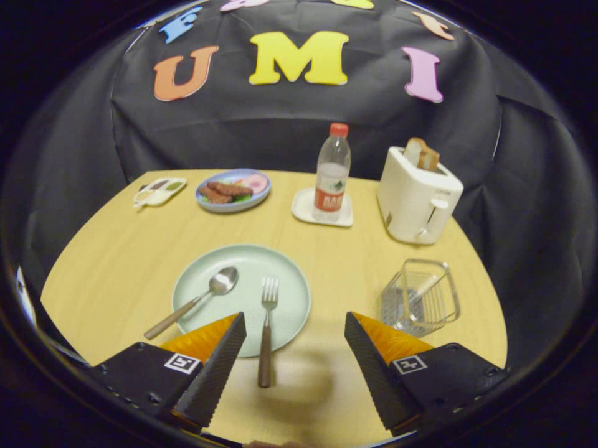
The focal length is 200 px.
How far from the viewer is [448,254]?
0.34 m

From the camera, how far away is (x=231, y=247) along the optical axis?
0.31 m

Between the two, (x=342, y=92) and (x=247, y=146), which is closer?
(x=342, y=92)

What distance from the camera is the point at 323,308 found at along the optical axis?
26.0 cm

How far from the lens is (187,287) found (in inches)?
10.22

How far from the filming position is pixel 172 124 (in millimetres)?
616

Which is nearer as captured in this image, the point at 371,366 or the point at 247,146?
the point at 371,366

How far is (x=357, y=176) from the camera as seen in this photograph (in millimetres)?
746

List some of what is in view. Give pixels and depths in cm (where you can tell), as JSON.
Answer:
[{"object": "wire holder", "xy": [421, 297]}, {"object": "fork", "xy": [267, 323], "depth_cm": 22.7}, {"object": "table", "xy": [100, 274]}, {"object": "pale green plate", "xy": [280, 274], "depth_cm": 29.6}]

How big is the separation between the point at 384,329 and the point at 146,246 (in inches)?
17.31

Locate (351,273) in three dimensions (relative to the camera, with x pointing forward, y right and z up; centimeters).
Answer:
(31.6, 8.6, -9.4)

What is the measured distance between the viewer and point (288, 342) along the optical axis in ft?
0.65

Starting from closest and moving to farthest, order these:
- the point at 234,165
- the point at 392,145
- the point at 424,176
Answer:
the point at 424,176
the point at 392,145
the point at 234,165

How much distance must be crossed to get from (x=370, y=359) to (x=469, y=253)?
17.25 inches

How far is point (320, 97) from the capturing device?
565 mm

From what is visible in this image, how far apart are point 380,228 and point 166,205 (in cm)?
54.7

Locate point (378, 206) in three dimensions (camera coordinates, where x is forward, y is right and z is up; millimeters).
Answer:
(491, 206, 53)

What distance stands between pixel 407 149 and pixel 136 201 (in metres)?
0.74
